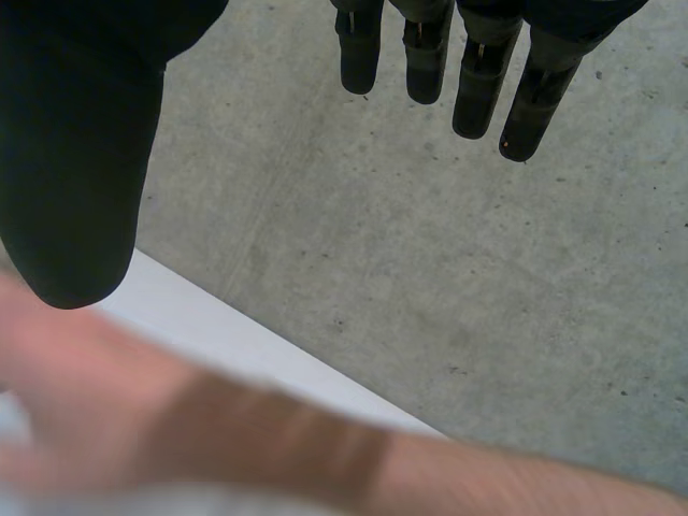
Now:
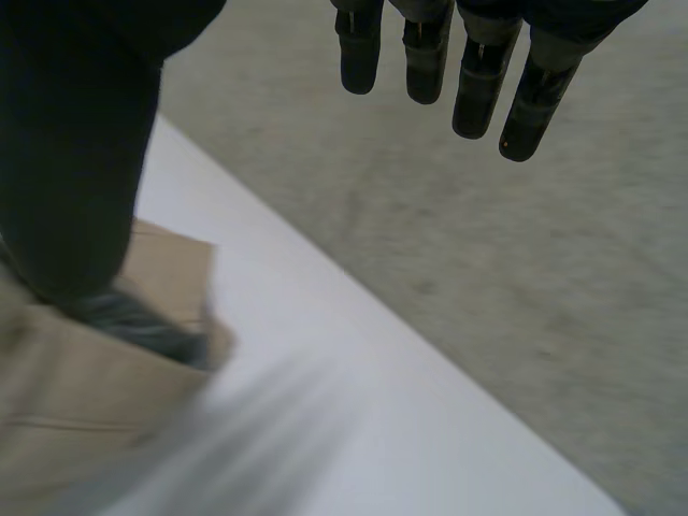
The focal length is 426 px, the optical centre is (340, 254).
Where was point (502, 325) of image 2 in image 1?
[413, 349]
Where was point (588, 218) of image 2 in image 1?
[467, 241]
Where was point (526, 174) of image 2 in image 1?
[408, 209]
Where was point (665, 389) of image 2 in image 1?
[557, 380]
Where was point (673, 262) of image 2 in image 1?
[540, 269]
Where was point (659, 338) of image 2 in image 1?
[543, 336]
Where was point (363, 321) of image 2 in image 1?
[283, 371]
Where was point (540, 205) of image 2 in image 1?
[425, 235]
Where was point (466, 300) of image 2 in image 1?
[376, 331]
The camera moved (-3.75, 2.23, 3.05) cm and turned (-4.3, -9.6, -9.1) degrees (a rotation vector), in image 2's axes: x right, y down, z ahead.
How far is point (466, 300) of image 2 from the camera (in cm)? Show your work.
Same point in image 1: (376, 331)
Lens distortion: small
Without the rotation = (376, 331) rotated by (4.3, 9.6, 9.1) degrees = (438, 311)
Shift in x = 438 - 466 = -28 px
Pixels from centre = 438 - 340 = 98 px
Depth = (focal length * move right - pixels from centre * move ahead) / shift = (426 * (-3.75) - 98 * 3.05) / (-28) = (-1597.5 - 298.9) / (-28) = -1896.4 / (-28) = 67.7 cm
